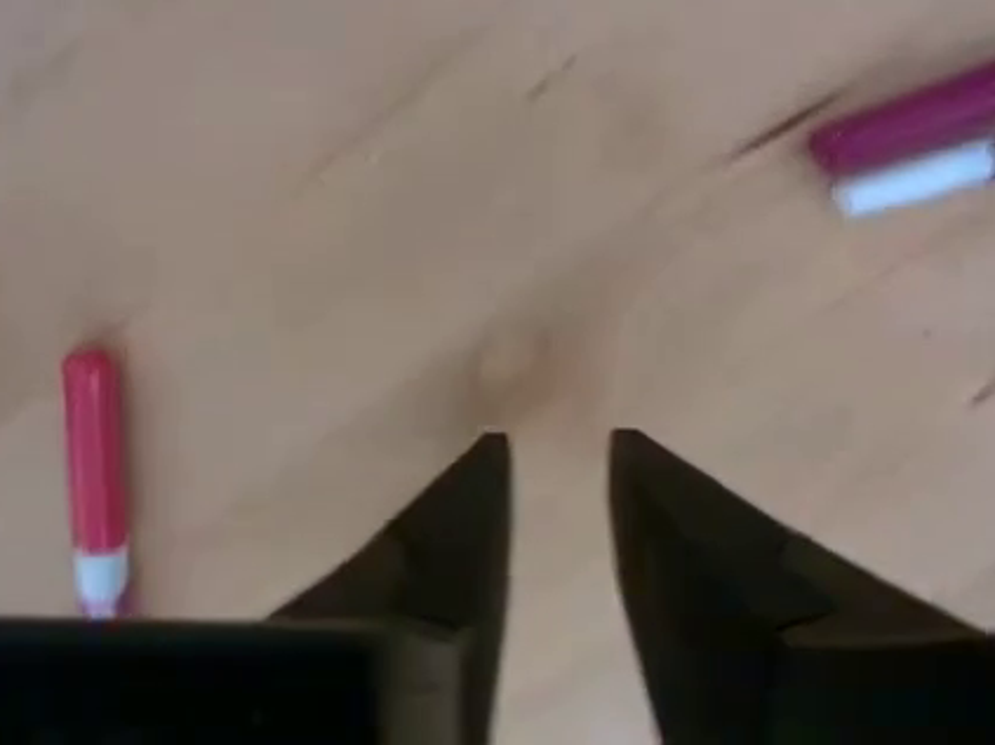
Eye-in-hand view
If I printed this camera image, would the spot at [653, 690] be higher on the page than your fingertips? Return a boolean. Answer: false
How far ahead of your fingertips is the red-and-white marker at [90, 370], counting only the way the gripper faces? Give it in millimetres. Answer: 55 mm
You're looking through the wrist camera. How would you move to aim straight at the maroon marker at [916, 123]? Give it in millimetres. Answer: 83 mm right, then 42 mm up
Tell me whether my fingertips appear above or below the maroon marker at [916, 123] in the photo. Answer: below
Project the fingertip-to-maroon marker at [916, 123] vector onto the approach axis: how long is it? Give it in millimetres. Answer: 66 mm
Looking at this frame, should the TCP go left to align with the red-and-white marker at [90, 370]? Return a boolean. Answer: true
